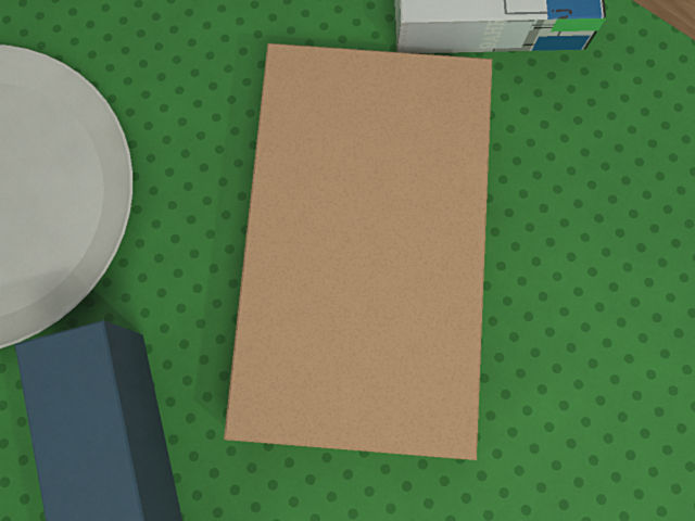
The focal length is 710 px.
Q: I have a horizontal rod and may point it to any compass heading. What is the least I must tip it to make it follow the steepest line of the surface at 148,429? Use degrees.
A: 90 deg.
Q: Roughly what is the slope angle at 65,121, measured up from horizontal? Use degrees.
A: 0 deg.
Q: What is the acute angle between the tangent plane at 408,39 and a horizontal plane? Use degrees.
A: 90 deg.
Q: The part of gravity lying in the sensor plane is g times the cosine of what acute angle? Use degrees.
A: 78 deg.
